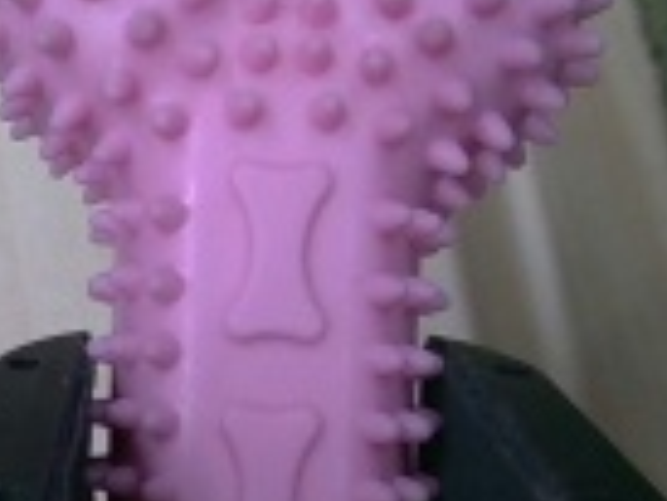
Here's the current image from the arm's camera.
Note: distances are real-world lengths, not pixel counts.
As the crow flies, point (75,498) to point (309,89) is three centimetres.
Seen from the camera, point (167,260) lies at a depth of eight centimetres.
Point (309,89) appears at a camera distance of eight centimetres.
